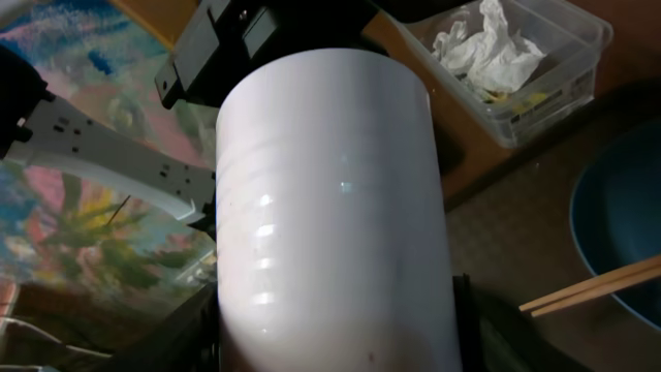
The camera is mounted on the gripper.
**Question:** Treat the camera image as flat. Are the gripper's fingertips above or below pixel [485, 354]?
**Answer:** Above.

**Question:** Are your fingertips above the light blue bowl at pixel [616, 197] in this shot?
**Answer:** No.

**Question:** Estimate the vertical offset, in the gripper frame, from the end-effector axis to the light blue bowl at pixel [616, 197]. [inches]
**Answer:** Down by 2.8 in.

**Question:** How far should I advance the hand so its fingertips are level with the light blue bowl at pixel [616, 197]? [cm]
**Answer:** Approx. 21.1 cm.

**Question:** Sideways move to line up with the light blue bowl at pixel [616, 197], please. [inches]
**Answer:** Right by 10.7 in.

